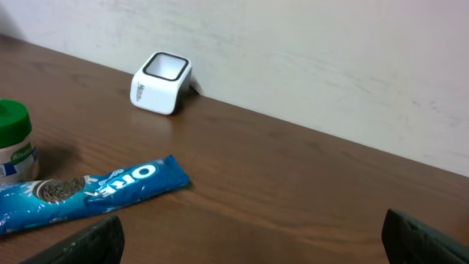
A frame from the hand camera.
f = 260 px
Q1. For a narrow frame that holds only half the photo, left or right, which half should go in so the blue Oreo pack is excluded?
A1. Right.

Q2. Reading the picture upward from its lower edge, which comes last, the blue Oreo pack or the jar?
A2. The jar.

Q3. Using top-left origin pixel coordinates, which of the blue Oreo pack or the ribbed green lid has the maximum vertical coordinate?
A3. The blue Oreo pack.

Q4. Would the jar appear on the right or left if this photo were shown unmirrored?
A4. Left.

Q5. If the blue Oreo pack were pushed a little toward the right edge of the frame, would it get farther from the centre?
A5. No.

